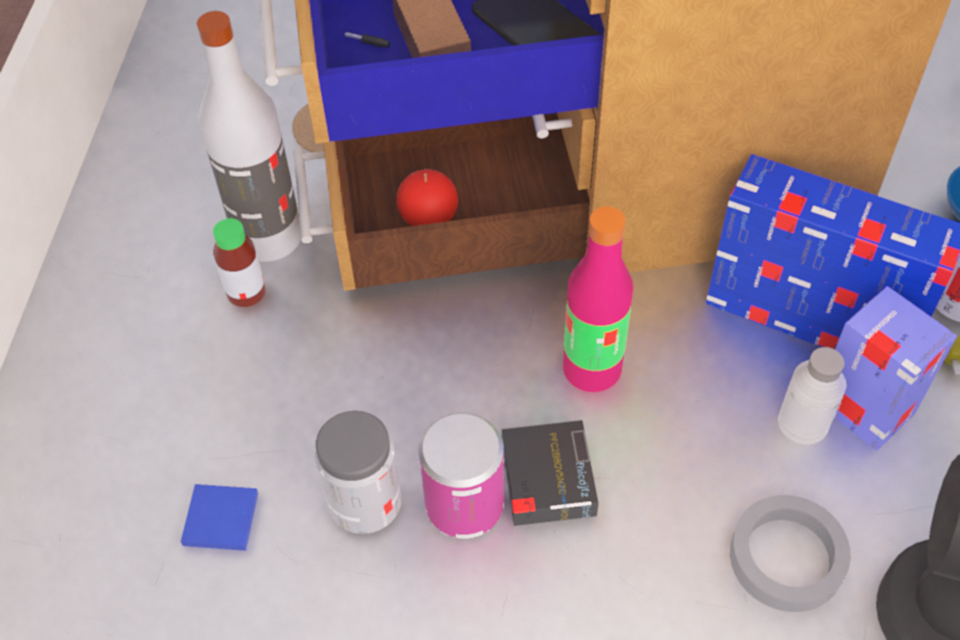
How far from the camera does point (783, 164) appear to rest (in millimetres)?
1141

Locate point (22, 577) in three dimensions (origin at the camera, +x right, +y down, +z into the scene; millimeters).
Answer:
(-418, 235, 1098)

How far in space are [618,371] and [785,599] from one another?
0.273m

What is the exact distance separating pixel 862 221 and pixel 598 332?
0.856 feet

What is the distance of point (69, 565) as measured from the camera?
3.622 ft

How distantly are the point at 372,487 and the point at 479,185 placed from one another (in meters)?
0.431

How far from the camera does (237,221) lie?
120.6cm

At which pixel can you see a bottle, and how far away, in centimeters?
(246, 146), 116.2 centimeters

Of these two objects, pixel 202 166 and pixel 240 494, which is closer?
pixel 240 494

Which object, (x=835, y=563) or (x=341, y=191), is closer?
(x=835, y=563)

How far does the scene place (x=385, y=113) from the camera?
3.508 feet

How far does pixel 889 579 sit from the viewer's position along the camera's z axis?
104.5 centimetres

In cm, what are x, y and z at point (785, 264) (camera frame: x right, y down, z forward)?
(29.4, -5.3, 115.7)

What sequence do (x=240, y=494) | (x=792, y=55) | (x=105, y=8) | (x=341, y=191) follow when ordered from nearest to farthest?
(x=792, y=55), (x=240, y=494), (x=341, y=191), (x=105, y=8)

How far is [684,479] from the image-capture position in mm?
1143

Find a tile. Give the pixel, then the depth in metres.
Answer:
(219, 517), 1.119 metres

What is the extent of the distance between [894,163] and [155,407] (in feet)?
2.811

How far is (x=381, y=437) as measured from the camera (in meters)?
1.041

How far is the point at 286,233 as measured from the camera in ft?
4.219
